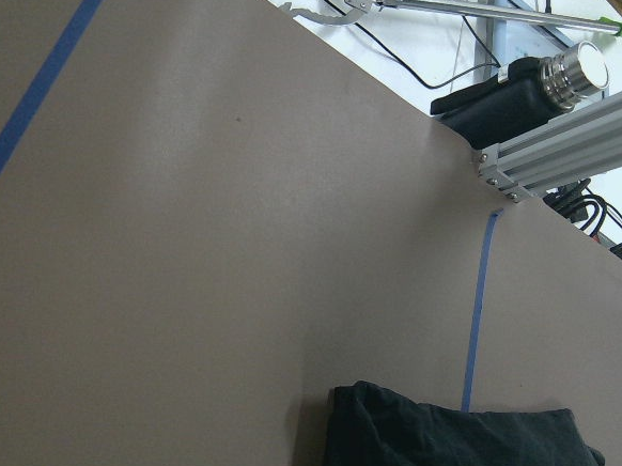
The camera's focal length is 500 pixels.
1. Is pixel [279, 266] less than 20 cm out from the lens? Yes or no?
no
